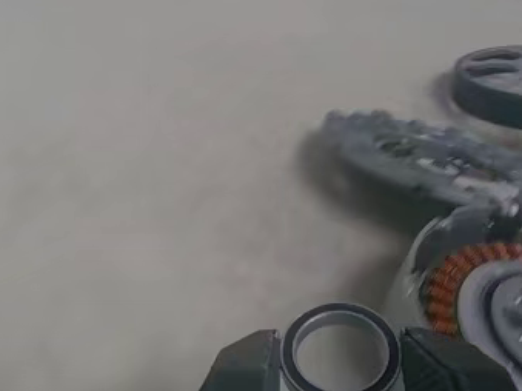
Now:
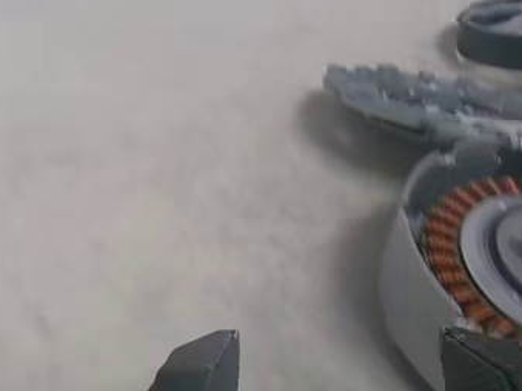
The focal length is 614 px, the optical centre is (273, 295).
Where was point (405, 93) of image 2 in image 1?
[398, 143]
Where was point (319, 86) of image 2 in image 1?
[318, 129]
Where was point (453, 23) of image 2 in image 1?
[448, 72]
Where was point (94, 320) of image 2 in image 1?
[101, 360]
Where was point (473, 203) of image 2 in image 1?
[470, 268]
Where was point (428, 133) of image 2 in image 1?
[424, 191]
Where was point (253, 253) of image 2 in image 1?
[255, 298]
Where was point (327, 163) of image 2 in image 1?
[326, 209]
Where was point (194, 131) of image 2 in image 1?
[199, 167]
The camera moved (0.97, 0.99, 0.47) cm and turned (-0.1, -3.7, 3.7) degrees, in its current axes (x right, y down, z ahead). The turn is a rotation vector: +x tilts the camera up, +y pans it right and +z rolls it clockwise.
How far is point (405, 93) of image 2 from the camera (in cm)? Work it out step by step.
In image 1: (398, 143)
Lens distortion: small
Corrected for the turn = (398, 143) rotated by (0.1, 3.7, -3.7) degrees = (430, 130)
Parallax in y = 130 − 93 = 37 px
Pixels from centre = 130 − 295 = -165 px
Depth = (focal length × move down − pixels from centre × move ahead) / parallax = (614 × 0.99 − (-165) × 0.47) / 37 = (607.86 − (-77.55)) / 37 = 685.41 / 37 = 18.5 cm
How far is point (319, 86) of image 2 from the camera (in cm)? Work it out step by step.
In image 1: (318, 129)
Lens distortion: small
Corrected for the turn = (318, 129) rotated by (0.1, 3.7, -3.7) degrees = (347, 123)
Parallax in y = 123 − 86 = 37 px
Pixels from centre = 123 − 295 = -172 px
Depth = (focal length × move down − pixels from centre × move ahead) / parallax = (614 × 0.99 − (-172) × 0.47) / 37 = (607.86 − (-80.84)) / 37 = 688.7 / 37 = 18.6 cm
